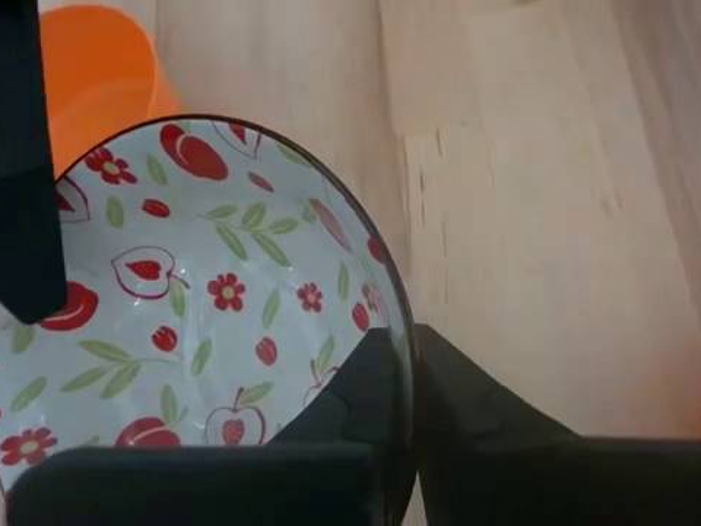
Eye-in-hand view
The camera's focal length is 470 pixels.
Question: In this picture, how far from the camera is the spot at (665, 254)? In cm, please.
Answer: Approximately 19.4 cm.

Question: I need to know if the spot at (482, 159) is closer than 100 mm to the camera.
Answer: No.

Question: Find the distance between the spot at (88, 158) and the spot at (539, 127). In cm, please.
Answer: Approximately 18.9 cm.

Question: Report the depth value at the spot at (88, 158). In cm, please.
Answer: Approximately 12.1 cm.

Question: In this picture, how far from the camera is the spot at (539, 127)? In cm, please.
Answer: Approximately 22.2 cm.

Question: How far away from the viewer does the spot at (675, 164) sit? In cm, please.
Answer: Approximately 20.4 cm.

